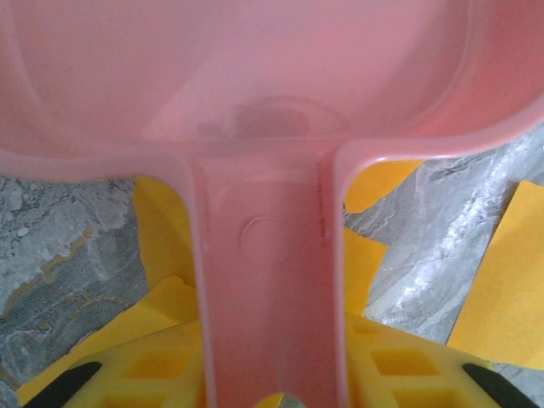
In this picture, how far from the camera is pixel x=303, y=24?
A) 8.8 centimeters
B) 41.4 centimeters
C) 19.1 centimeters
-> A
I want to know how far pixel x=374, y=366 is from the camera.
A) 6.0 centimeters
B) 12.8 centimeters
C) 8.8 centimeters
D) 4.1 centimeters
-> A
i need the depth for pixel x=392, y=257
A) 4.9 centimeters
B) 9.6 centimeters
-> B
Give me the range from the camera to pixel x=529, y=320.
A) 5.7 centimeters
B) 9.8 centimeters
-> B
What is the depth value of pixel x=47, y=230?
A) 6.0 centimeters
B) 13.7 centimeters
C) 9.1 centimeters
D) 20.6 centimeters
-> C
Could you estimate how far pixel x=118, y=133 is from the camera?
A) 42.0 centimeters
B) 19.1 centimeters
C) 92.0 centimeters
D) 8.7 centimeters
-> D
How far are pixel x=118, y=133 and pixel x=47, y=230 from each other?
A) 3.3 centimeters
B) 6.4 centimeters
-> A
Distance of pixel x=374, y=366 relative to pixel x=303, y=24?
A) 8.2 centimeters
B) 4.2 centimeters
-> A
